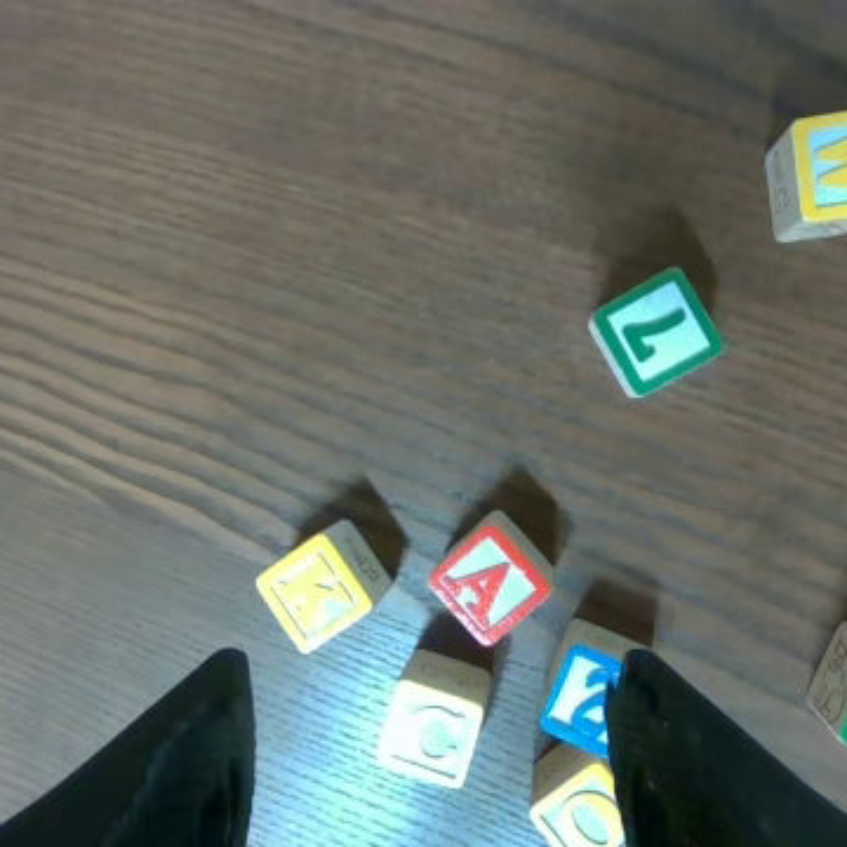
To crop the yellow-faced cube at (321,587) out of the photo while keeping the wooden cube at (427,749), which edge should you trim from: bottom or top? top
If the image is read out row by row starting from the top, is the yellow-faced cube at (321,587) reached after the wooden cube at (427,749)? no
